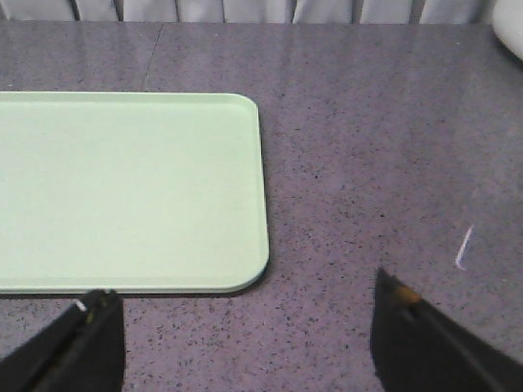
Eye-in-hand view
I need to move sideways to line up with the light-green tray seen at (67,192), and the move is 15 cm left.
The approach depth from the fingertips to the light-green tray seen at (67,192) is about 28 cm.
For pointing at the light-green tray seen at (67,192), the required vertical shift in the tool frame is down.
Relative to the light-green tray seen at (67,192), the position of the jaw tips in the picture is lower.
